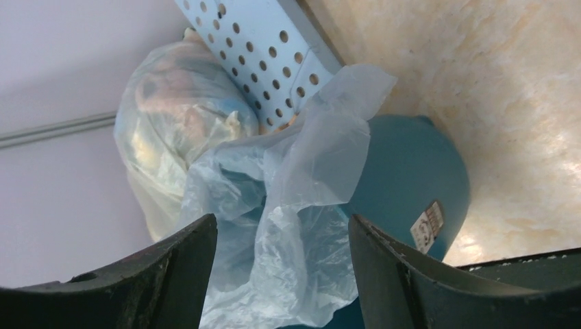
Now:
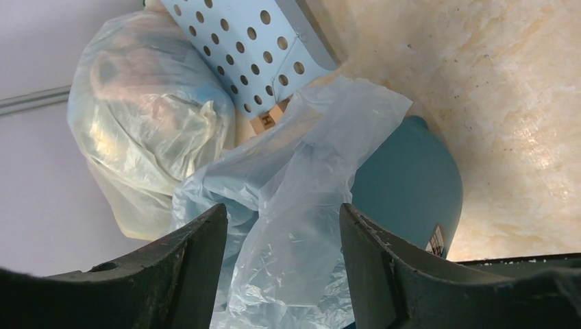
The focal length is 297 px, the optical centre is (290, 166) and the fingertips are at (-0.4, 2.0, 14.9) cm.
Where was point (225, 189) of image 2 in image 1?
[235, 158]
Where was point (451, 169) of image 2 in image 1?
[457, 165]
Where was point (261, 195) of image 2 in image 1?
[267, 156]
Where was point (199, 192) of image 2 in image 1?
[210, 163]
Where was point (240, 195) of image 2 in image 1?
[250, 165]
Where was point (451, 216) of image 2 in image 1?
[458, 207]
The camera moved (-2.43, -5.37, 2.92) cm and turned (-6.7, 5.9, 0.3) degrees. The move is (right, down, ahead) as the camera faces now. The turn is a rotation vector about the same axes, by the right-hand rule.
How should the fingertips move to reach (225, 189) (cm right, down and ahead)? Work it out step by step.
Match in image 1: (235, 158)
Lens distortion: small
Without the rotation = (235, 158) rotated by (6.7, -5.9, -0.3) degrees = (202, 123)
Disparity in y = 123 - 189 = -66 px
Pixels from centre = 123 - 166 = -43 px
Depth = (focal length · move down - pixels from centre · move ahead) / disparity = (297 · (-5.37) - (-43) · 2.92) / (-66) = (-1594.89 - (-125.56)) / (-66) = -1469.33 / (-66) = 22.3 cm
Right of the camera = (x - centre x) · depth / focal length = (225 - 290) · 22.3 / 297 = -4.9 cm
Down from the camera = (y - centre y) · depth / focal length = (189 - 166) · 22.3 / 297 = 1.7 cm
Offset = (right, down, depth) - fingertips = (-4.9, 1.7, 22.3) - (-0.4, 2.0, 14.9) = (-4.5, -0.3, 7.4) cm
Would the fingertips close on that exact spot? no
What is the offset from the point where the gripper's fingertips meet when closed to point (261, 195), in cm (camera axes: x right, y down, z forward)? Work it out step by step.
Match in image 1: (267, 156)
Lens distortion: small
Without the rotation = (267, 156) rotated by (6.7, -5.9, -0.3) degrees = (235, 121)
Disparity in y = 121 - 195 = -74 px
Pixels from centre = 121 - 166 = -45 px
Depth = (focal length · move down - pixels from centre · move ahead) / disparity = (297 · (-5.37) - (-45) · 2.92) / (-74) = (-1594.89 - (-131.4)) / (-74) = -1463.49 / (-74) = 19.8 cm
Right of the camera = (x - centre x) · depth / focal length = (261 - 290) · 19.8 / 297 = -1.9 cm
Down from the camera = (y - centre y) · depth / focal length = (195 - 166) · 19.8 / 297 = 1.9 cm
Offset = (right, down, depth) - fingertips = (-1.9, 1.9, 19.8) - (-0.4, 2.0, 14.9) = (-1.5, -0.1, 4.9) cm
Would the fingertips close on that exact spot? no
